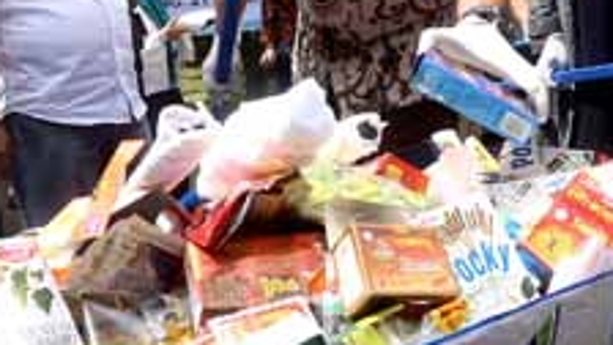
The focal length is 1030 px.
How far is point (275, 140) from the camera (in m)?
1.275
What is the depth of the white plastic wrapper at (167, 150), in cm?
131.5
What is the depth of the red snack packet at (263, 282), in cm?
115.4
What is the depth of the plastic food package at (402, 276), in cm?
112.0
